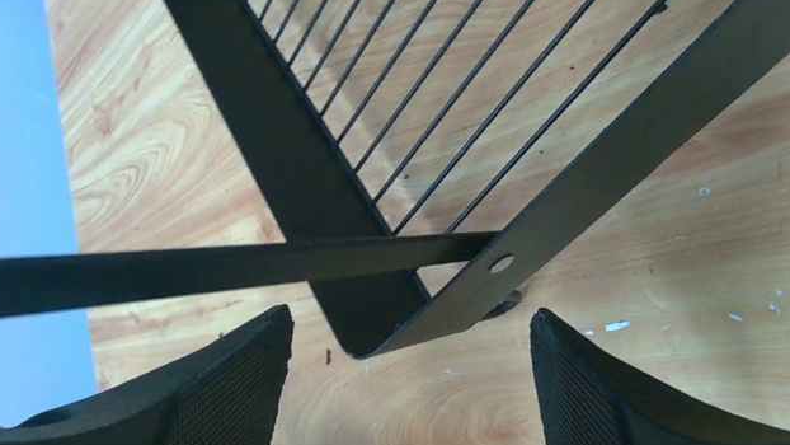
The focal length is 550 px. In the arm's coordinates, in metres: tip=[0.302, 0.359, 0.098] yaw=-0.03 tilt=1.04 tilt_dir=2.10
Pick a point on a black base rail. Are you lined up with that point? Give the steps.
Black base rail: pixel (344, 253)
Going straight down, the gripper lands at: (449, 311)
Gap right in the image ≈ 0.014 m (measured in the arm's xy plane; from this camera angle, the point appears left of the landing spot)
Gap up in the image ≈ 0.019 m
Image right, in the arm's axes = (cos(yaw), sin(yaw)) = (cos(-0.03), sin(-0.03)) = (1.000, -0.030)
Image up, in the arm's axes = (-sin(yaw), cos(yaw)) = (0.030, 1.000)
Move = gap right · image right + gap up · image up = 0.014 · (1.000, -0.030) + 0.019 · (0.030, 1.000) = (0.015, 0.019) m
Goal = tip + move = (0.302, 0.359) + (0.015, 0.019) = (0.317, 0.378) m
Distance to move = √(0.015² + 0.019²) = 0.024 m
Lined up (within 0.02 m)? 0.024 ≥ 0.02, so no
